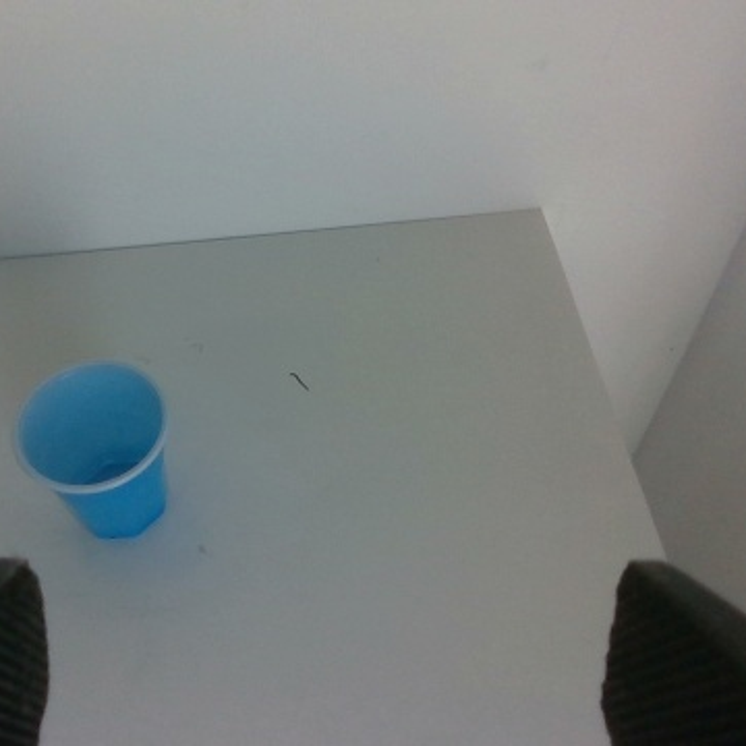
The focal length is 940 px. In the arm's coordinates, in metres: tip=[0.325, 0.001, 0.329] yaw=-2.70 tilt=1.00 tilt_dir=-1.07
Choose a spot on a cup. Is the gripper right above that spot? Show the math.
Cup: pixel (88, 438)
Spot straight below the gripper: below the picture
Gap right in the picture ~ -0.130 m
Gap up in the picture ~ 0.215 m
Picture right, in the arm's axes = (cos(yaw), sin(yaw)) = (cos(-2.70), sin(-2.70)) = (-0.904, -0.427)
Picture up, in the arm's axes = (-sin(yaw), cos(yaw)) = (0.427, -0.904)
Move = gap right * picture right + gap up * picture up = -0.130 * (-0.904, -0.427) + 0.215 * (0.427, -0.904) = (0.209, -0.139) m
New position = tip + move = (0.325, 0.001) + (0.209, -0.139) = (0.534, -0.138) m
Distance to move = sqrt(0.209**2 + (-0.139)**2) = 0.251 m
Lined up (within 0.02 m)? 0.251 >= 0.02, so no
